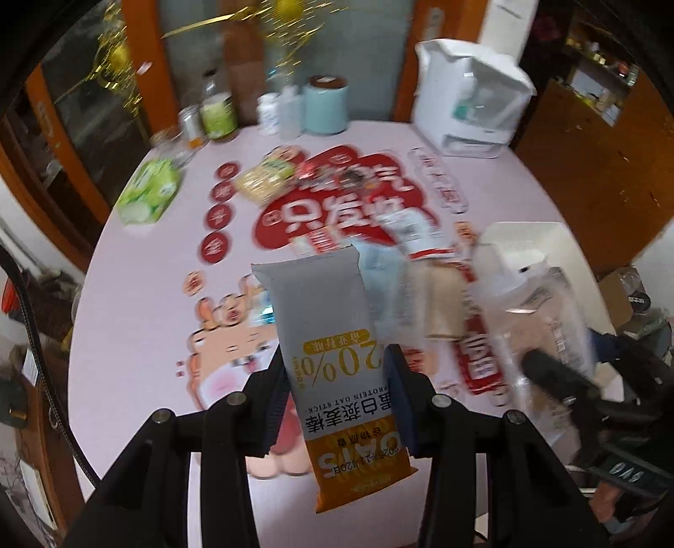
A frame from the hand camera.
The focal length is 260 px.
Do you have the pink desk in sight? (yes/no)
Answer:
yes
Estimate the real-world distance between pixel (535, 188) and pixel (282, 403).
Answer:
The estimated distance from pixel (282, 403) to pixel (535, 188) is 827 millimeters.
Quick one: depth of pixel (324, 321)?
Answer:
Looking through the camera, pixel (324, 321) is about 108 millimeters away.
